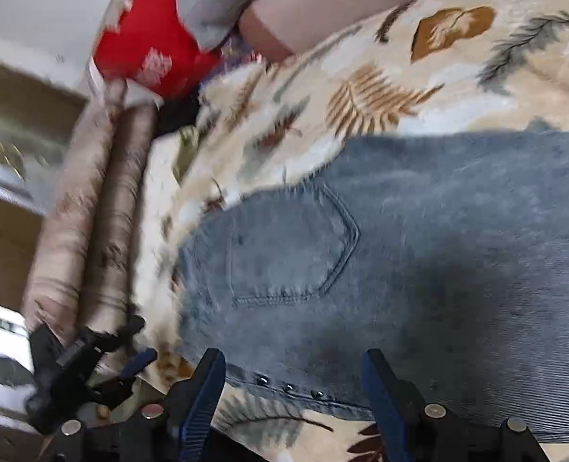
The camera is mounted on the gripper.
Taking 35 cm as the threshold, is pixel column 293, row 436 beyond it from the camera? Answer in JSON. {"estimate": false}
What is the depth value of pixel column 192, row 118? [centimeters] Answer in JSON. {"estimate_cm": 78.8}
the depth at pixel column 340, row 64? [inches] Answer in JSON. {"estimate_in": 16.0}
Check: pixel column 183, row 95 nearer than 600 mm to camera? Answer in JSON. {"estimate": false}
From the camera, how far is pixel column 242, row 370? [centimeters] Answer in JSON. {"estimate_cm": 25.3}
